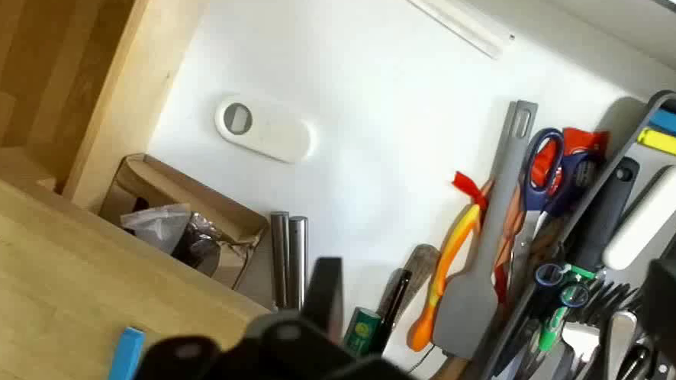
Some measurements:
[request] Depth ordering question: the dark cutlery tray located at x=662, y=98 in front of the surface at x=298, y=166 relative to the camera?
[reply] yes
